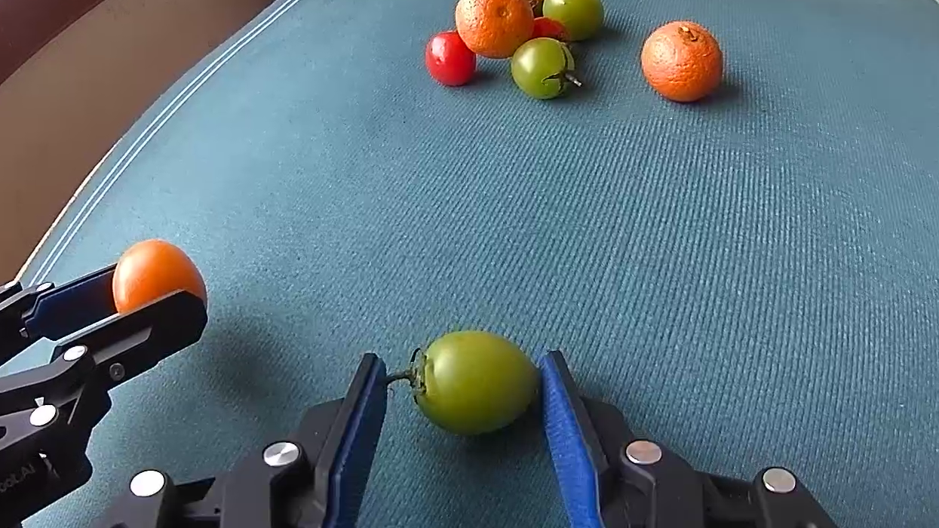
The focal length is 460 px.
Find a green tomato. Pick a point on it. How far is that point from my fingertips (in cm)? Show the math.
Where the fingertips would meet: at (466, 375), depth ≈ 12.9 cm
Green tomato: at (479, 381), depth ≈ 10.7 cm
Forward = object depth - fingertip depth = 10.7 - 12.9 = -2.2 cm
Right of the fingertips ≈ 0.3 cm
Down from the fingertips ≈ -0.5 cm
Straight-line distance = √(forward² + right² + down²) = √((-2.2)² + 0.3² + (-0.5)²) = 2.3 cm
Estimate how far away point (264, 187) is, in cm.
21.5
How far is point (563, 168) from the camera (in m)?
0.18
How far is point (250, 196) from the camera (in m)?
0.21
